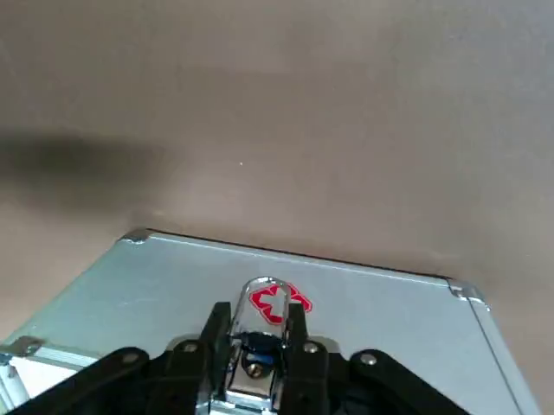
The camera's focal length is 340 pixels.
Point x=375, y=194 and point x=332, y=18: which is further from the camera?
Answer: point x=375, y=194
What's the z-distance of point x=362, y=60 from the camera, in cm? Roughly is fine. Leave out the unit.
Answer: 18
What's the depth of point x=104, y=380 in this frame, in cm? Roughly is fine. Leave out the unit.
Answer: 9
